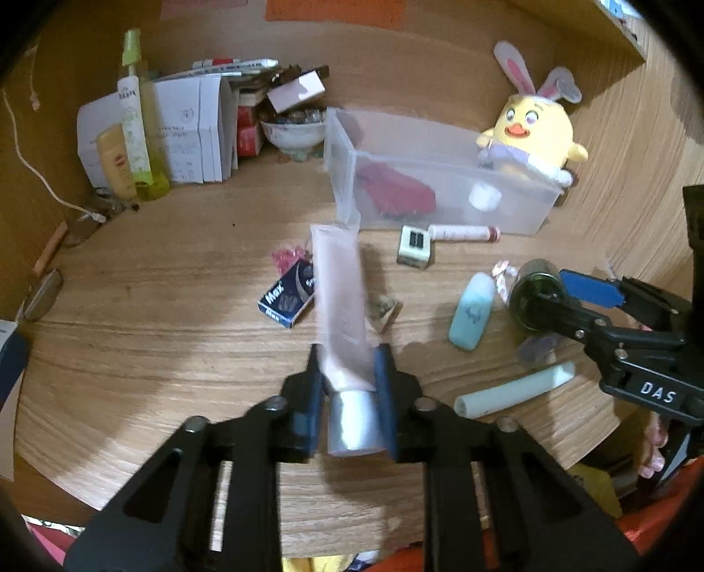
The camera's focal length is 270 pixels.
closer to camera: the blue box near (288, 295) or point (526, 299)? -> Point (526, 299).
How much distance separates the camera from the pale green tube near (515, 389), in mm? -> 136 mm.
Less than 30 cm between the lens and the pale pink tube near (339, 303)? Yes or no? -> Yes.
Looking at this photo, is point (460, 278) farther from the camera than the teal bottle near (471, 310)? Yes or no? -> Yes.
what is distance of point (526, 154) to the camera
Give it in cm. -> 30.0 cm.
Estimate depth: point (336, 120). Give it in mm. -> 236 mm.
